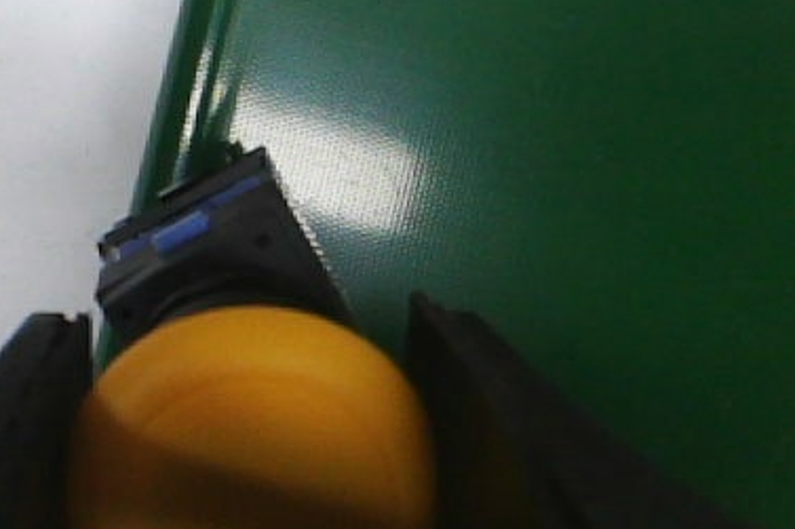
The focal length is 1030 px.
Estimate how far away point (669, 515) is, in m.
0.078
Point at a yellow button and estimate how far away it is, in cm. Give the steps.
Pixel: (254, 466)
Edges: (70, 487), (433, 487)
Size in pixels = 433 − 70 = 363 px
Real size ≈ 3.7 cm
Distance from the camera = focal length × real size ÷ size in pixels = 1030 × 3.7 ÷ 363 = 10.5 cm
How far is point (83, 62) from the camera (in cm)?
25.7
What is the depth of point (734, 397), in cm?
20.4
